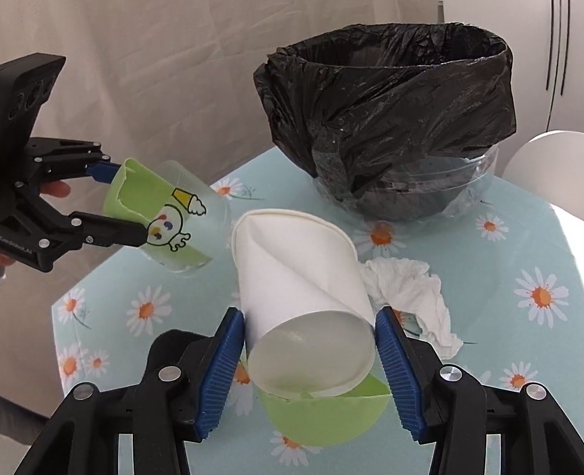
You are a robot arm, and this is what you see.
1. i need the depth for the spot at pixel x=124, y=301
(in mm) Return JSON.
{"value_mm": 338}
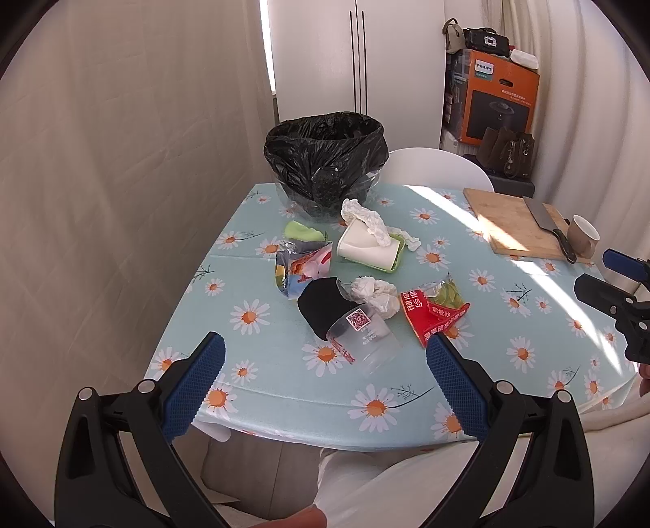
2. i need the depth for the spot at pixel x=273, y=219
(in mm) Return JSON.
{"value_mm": 546}
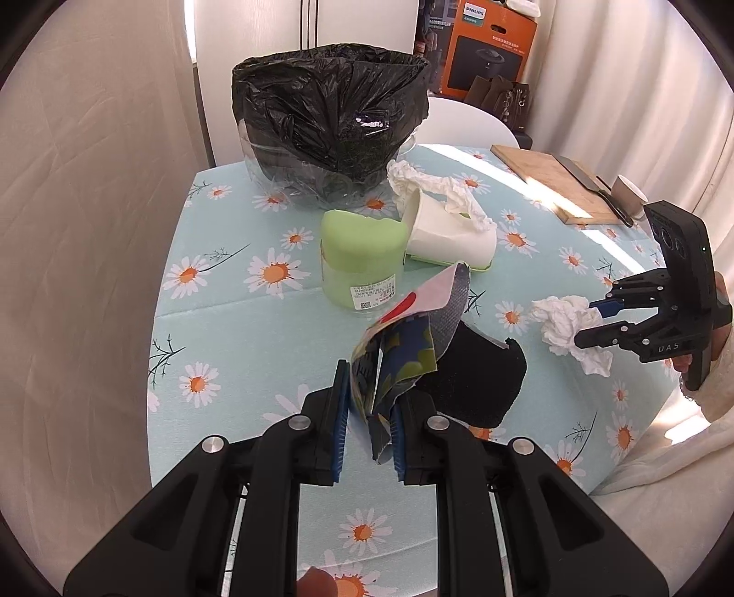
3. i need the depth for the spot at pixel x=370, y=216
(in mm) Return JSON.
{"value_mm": 338}
